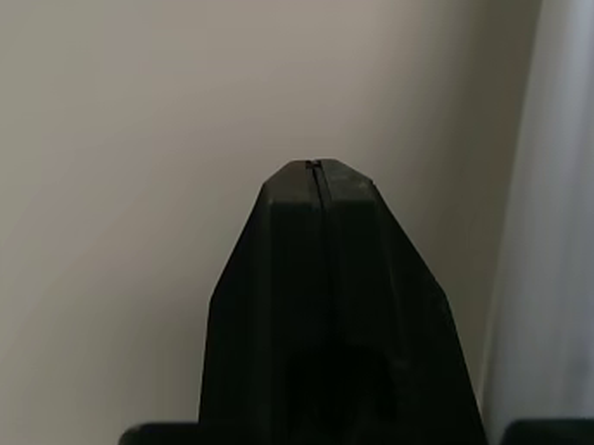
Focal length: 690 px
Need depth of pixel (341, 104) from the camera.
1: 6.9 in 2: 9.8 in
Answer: 1
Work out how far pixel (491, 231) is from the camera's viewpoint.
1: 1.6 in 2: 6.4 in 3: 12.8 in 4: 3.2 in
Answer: 2
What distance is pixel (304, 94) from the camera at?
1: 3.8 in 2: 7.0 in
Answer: 2
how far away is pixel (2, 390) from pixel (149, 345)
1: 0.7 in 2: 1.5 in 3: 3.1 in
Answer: 2
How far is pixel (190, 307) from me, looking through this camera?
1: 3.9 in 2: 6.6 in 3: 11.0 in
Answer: 2
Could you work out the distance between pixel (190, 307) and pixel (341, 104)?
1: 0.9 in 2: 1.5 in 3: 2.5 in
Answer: 3
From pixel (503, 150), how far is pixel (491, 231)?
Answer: 0.8 in.
